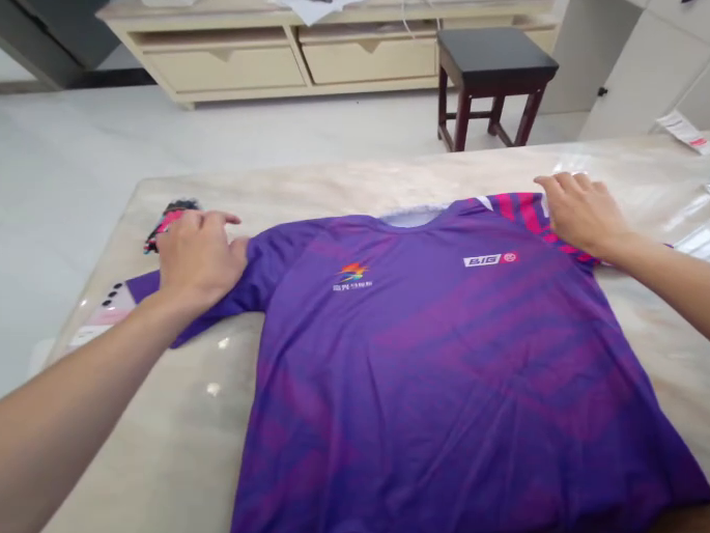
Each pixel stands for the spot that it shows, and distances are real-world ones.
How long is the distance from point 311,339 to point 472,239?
0.287m

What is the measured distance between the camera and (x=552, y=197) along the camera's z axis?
372 millimetres

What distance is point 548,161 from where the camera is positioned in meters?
0.568

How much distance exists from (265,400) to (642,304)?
1.605ft

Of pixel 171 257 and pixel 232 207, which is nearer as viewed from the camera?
pixel 171 257

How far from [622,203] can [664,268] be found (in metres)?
0.381

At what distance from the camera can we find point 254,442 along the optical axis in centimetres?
36.0

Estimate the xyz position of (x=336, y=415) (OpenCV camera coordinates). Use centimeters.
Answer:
(-1.5, 20.8, 35.5)

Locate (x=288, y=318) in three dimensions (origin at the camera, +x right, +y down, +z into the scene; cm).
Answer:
(-7.6, 8.7, 44.2)

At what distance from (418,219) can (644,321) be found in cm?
36.6

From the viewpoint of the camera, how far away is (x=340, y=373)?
0.383 m

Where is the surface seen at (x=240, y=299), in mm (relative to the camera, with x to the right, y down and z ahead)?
(-137, 56, 465)

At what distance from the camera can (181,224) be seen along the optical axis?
17.43 inches

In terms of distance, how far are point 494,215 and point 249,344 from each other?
16.11 inches

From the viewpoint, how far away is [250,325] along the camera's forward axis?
0.451 m

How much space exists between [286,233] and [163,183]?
34.4 cm

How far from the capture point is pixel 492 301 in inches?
15.58

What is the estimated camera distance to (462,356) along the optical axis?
0.363 metres

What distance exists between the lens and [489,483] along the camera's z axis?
0.930 ft
